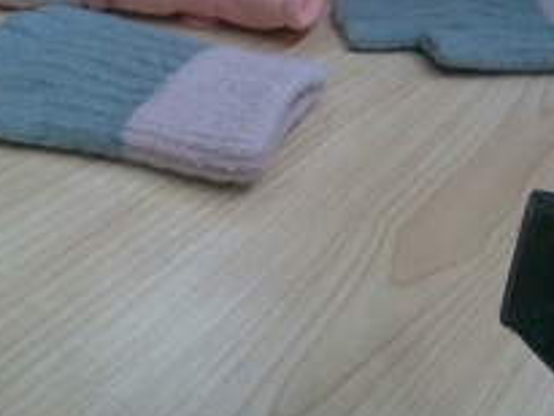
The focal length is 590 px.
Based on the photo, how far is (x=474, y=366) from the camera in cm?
16.0

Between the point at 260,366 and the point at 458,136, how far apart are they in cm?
13.7

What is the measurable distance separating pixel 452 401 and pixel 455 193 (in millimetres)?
85

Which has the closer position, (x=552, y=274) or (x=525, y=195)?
(x=552, y=274)

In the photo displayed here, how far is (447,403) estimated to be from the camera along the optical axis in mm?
151

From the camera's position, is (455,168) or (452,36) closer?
(455,168)

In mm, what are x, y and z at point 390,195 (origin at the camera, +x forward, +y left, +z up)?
(211, -37, 4)

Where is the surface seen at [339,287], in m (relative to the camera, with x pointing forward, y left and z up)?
(0.175, -0.017, -0.023)

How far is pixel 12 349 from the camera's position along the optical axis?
0.468ft

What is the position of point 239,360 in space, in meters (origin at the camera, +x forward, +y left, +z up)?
(0.151, 0.010, -0.039)

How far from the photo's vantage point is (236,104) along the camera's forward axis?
21.6cm

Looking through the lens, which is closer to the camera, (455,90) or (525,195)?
(525,195)

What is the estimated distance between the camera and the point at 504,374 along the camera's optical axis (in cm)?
16.0

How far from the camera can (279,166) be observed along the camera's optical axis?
21.7 centimetres

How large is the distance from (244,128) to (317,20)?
14.2 centimetres

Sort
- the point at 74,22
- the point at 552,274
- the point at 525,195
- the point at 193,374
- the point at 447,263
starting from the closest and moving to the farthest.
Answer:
the point at 552,274 < the point at 193,374 < the point at 447,263 < the point at 525,195 < the point at 74,22

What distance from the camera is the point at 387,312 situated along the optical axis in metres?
0.170

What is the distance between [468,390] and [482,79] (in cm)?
17.1

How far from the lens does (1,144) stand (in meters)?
0.209

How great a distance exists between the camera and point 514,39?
11.47 inches

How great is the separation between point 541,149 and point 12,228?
196 mm

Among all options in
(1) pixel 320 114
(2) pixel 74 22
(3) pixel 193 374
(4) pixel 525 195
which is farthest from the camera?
(2) pixel 74 22

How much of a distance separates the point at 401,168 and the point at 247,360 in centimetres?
10.4
